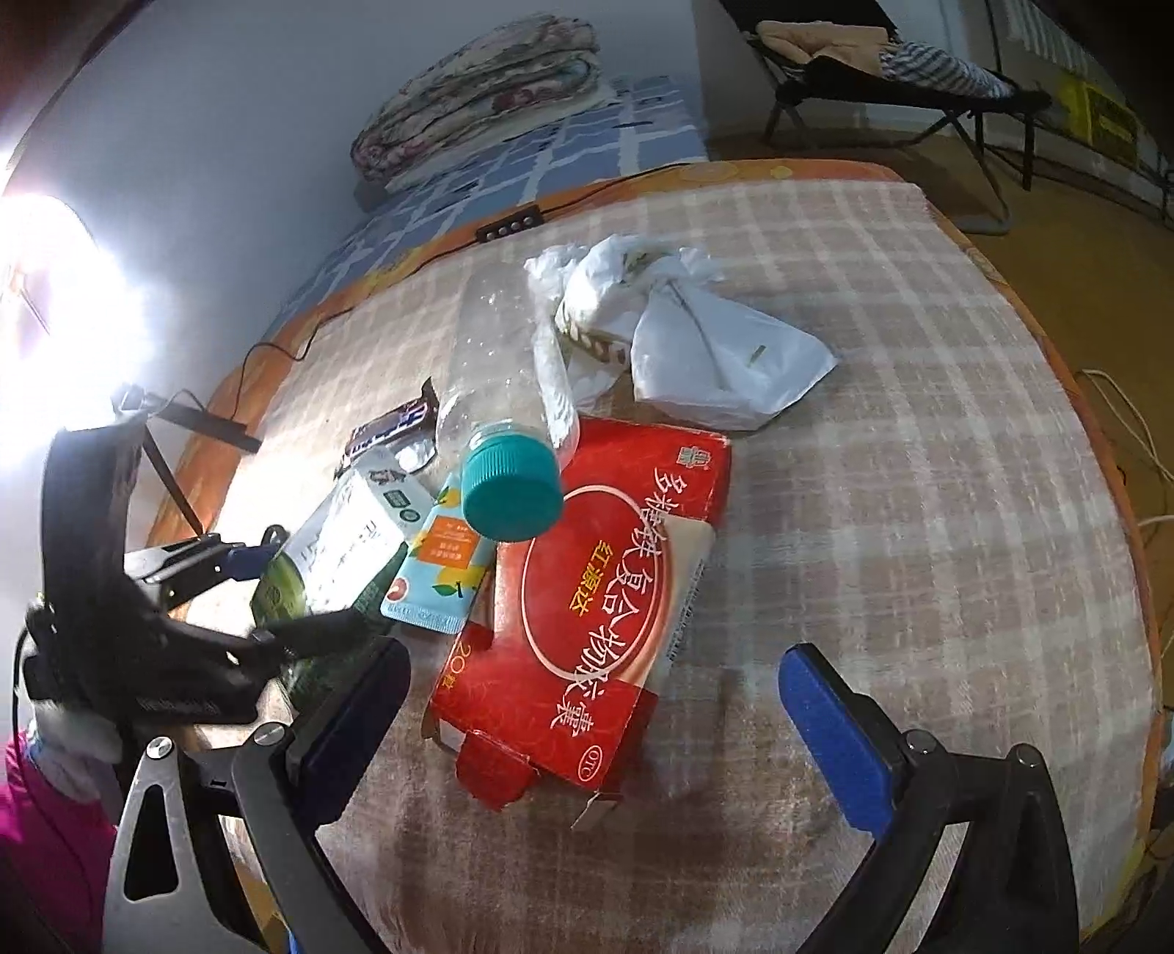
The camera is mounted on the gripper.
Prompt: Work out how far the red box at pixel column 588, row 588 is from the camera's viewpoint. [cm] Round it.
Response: roughly 15 centimeters

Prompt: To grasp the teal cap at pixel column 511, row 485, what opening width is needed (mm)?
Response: roughly 30 millimeters

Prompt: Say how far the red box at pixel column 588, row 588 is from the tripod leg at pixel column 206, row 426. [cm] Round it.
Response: roughly 44 centimeters

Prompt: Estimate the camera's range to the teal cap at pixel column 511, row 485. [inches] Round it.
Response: roughly 5 inches

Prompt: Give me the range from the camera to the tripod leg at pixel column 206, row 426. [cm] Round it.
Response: roughly 33 centimeters

